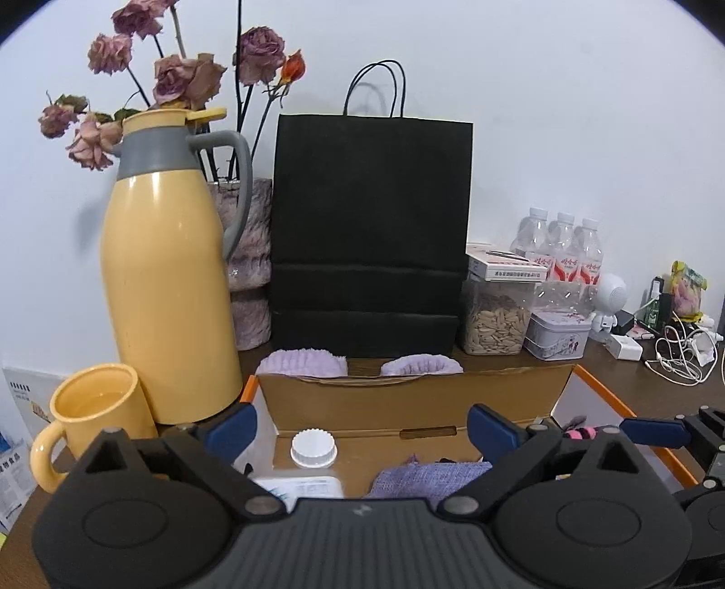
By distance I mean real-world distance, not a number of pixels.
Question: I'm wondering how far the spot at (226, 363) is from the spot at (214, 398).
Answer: Approx. 4.1 centimetres

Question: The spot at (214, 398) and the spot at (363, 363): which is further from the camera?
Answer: The spot at (363, 363)

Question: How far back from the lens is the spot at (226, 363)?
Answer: Approx. 33.8 centimetres

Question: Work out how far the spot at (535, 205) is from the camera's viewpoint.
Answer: Approx. 50.9 centimetres

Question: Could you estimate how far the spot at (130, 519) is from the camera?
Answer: Approx. 4.5 centimetres

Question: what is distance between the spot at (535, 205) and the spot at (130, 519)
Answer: Approx. 63.2 centimetres

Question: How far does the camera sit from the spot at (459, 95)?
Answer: Approx. 43.3 centimetres

